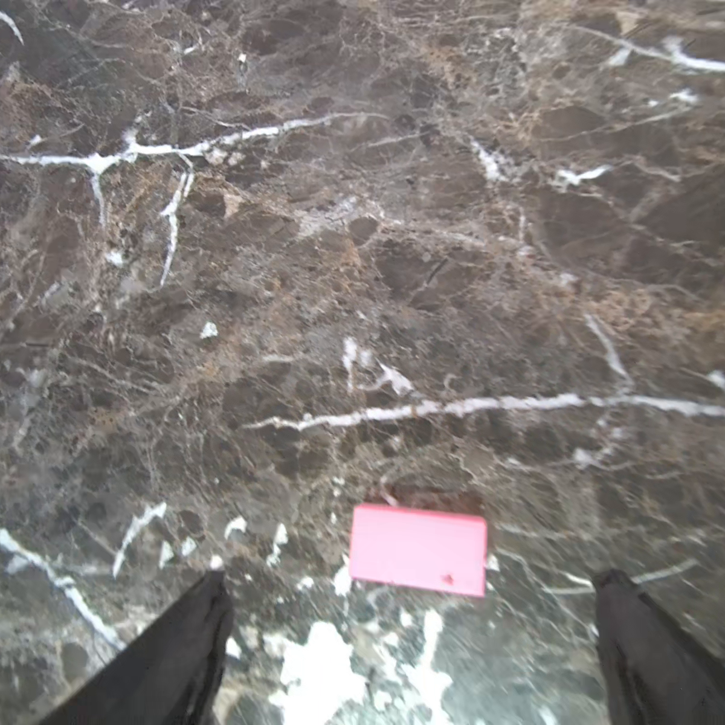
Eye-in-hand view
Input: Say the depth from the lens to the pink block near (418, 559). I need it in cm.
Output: Estimated at 17.9 cm.
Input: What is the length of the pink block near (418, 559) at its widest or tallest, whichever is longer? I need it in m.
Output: Somewhere around 0.061 m.
